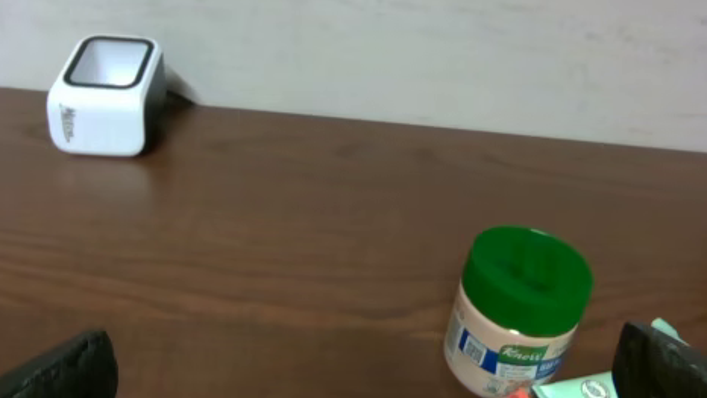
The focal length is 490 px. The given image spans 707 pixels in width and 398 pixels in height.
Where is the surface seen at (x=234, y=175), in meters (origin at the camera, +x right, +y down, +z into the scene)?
(-0.115, -0.023, 0.478)

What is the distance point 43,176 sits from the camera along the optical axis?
44.5cm

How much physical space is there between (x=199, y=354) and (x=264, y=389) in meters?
0.05

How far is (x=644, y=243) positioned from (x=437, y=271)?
21.0cm

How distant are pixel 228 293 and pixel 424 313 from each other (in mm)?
136

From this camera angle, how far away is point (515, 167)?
1.822ft

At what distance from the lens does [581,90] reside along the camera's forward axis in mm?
604

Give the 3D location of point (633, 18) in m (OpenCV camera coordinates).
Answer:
(0.323, -0.208, 0.558)

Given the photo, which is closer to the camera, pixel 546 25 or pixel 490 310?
pixel 490 310

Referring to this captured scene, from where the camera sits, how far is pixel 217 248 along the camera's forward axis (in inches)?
15.08

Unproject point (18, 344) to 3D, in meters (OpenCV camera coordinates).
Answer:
(-0.197, 0.085, 0.290)

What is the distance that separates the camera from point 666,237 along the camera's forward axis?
0.46 meters

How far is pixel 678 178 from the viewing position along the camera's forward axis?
22.66 inches

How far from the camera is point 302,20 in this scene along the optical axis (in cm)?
56.1

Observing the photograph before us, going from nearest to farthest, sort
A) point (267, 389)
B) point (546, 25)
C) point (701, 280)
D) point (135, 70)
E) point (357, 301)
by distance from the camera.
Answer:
point (267, 389)
point (357, 301)
point (701, 280)
point (135, 70)
point (546, 25)

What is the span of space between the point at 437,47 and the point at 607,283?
1.063ft

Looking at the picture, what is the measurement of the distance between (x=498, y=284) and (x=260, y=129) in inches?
15.33

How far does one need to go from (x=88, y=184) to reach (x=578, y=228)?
1.476 ft

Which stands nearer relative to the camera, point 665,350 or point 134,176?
point 665,350

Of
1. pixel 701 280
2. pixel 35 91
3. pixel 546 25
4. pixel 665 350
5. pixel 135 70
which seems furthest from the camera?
pixel 35 91

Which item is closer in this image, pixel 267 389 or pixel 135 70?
pixel 267 389

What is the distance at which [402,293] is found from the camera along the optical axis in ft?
1.18

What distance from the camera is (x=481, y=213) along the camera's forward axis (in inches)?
18.29
